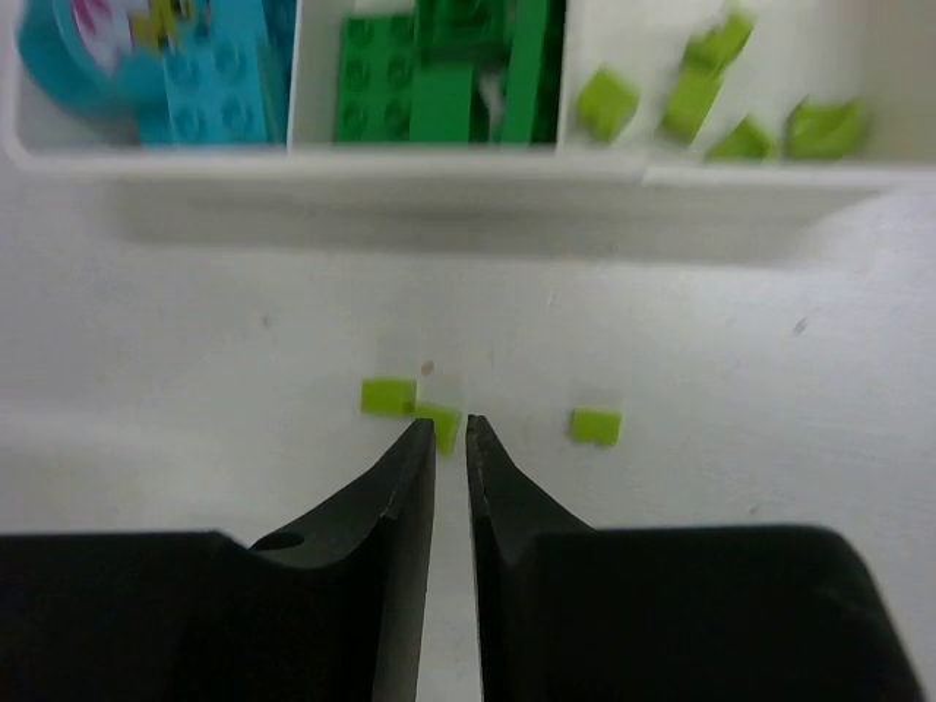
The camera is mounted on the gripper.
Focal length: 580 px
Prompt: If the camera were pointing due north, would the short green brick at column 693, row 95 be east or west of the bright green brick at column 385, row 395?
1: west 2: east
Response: 2

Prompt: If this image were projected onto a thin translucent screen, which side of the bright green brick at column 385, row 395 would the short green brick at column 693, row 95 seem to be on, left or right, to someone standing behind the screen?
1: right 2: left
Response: 2

